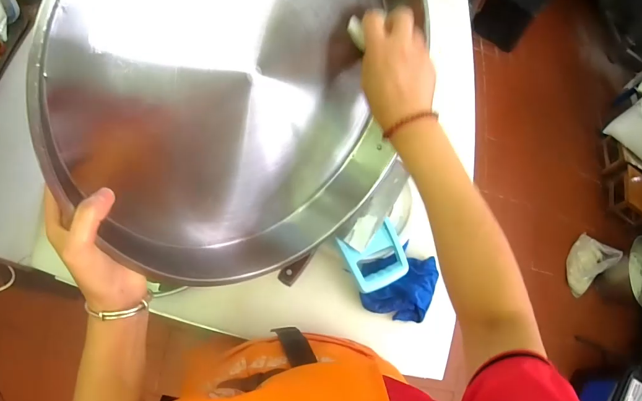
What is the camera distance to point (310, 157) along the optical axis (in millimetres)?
474

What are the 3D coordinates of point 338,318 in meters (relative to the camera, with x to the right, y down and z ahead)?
(0.034, 0.205, 0.646)

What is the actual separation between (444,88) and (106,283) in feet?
2.704

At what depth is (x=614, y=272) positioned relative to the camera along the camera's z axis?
1.446 meters

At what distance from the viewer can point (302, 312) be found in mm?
646

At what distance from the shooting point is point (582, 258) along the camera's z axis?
146.0 cm

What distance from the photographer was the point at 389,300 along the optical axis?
65.1cm

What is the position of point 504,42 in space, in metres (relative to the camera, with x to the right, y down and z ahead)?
(1.087, -0.931, 1.899)

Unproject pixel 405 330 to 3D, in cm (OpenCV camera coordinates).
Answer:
(15.9, 23.0, 64.8)

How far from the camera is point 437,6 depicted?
0.946 m

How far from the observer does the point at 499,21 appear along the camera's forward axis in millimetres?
1809

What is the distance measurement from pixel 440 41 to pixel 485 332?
794 millimetres

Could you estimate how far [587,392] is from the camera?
1.240 metres

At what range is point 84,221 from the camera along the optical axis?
23.7cm
